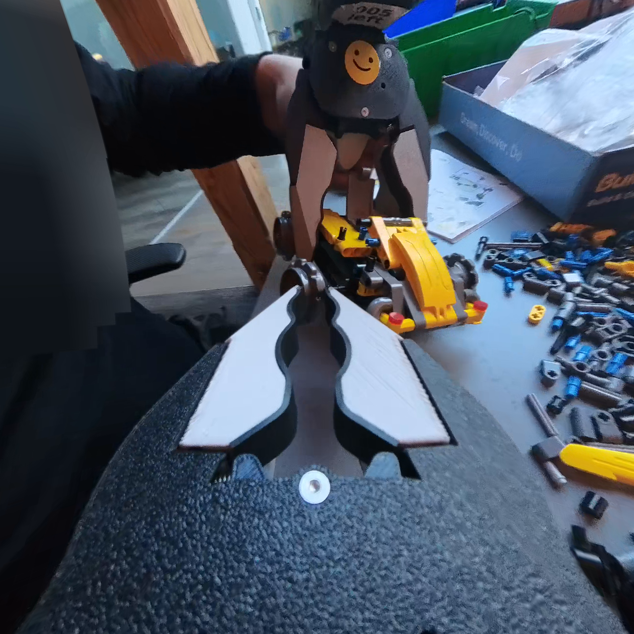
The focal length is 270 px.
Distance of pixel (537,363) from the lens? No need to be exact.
17 cm.
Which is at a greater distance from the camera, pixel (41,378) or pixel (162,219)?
Pixel (162,219).
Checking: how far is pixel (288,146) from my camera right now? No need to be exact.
18 cm.
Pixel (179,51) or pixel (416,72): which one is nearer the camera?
Pixel (416,72).
